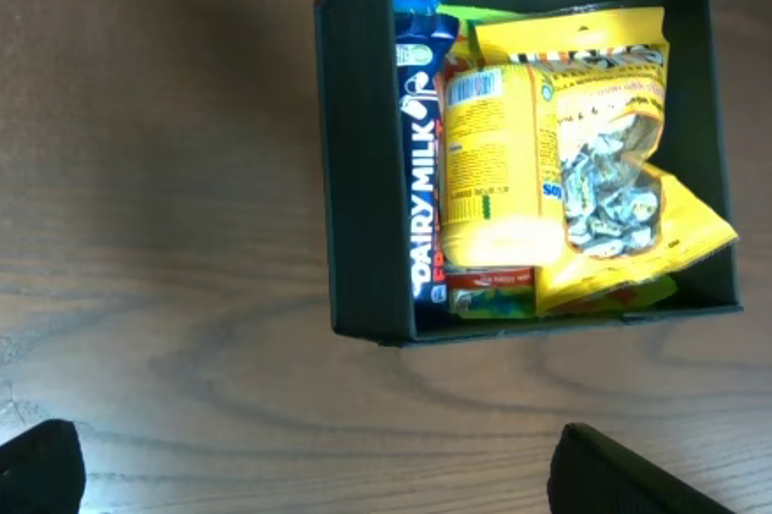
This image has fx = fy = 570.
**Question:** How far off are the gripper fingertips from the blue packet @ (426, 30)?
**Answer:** 0.223 meters.

